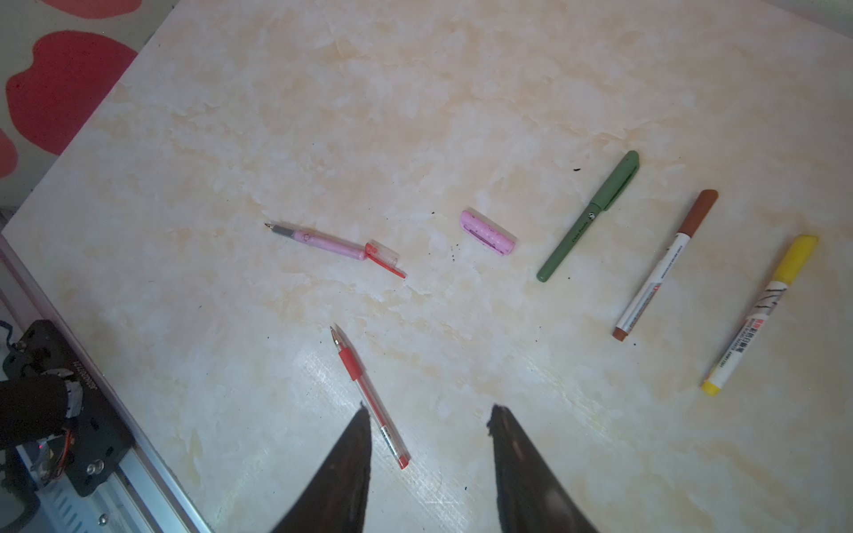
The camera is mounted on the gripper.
Input: Which way, right or left, should the view swing so the shot moves off the dark green pen located at column 623, row 173 and onto the lilac pen cap located at column 475, row 224?
Output: Left
Input: If you had to nudge the lilac pen cap located at column 475, row 224 out of the gripper's reach, which direction, left or right, in the camera frame would you nudge it?
Output: Right
